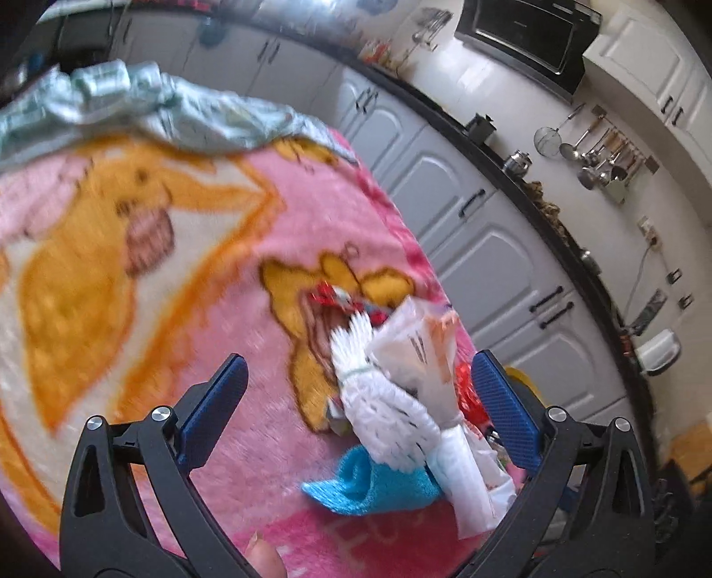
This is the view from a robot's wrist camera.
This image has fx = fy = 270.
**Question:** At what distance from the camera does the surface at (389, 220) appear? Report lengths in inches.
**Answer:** Roughly 17.5 inches.

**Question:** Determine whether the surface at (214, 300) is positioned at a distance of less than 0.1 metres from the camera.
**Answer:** nope

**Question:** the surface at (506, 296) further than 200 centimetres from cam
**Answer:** nope

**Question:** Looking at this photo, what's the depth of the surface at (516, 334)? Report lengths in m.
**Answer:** About 0.751 metres from the camera.

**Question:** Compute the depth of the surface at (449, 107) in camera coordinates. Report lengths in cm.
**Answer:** It's 135.5 centimetres away.

